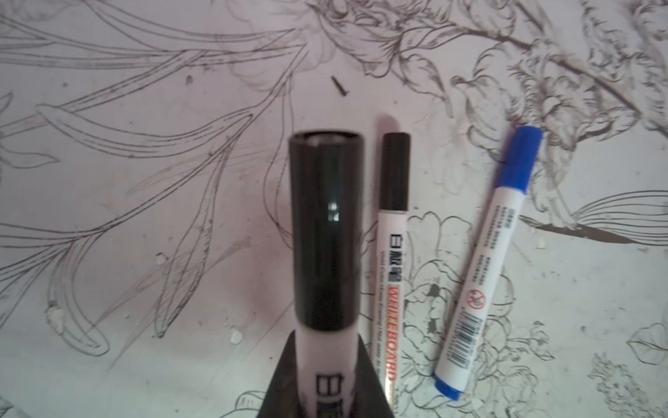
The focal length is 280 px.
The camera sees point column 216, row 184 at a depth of 0.119 m.
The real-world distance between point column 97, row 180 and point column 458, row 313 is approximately 0.173 m.
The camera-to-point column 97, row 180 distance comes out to 0.106 m.
